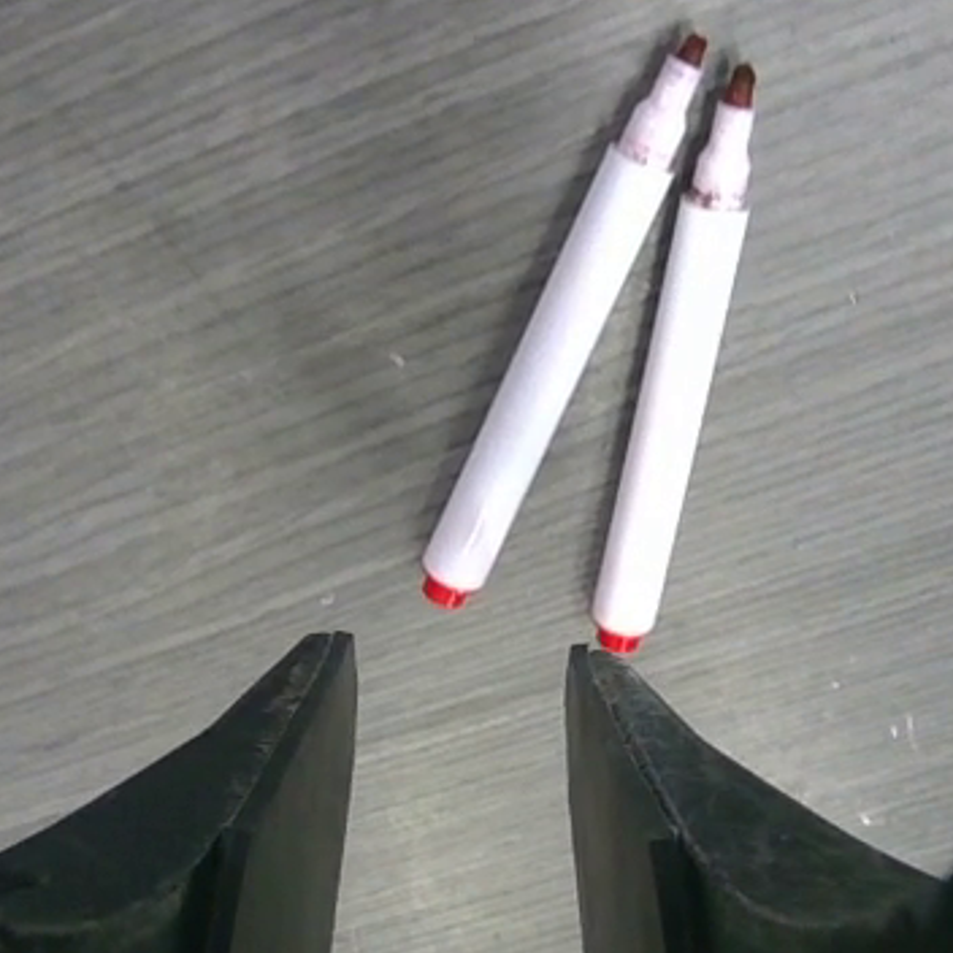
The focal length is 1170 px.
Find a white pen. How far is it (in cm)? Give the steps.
Pixel: (626, 196)
Edges: (436, 603), (699, 36)
Apparent size = √((699 - 436)² + (603 - 36)²) = 625 px
True size ≈ 8.5 cm
Distance from the camera = focal length × true size / apparent size = 1170 × 8.5 / 625 = 15.9 cm
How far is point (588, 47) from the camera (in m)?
0.14
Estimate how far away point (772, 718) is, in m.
0.20
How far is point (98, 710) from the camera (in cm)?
19.4
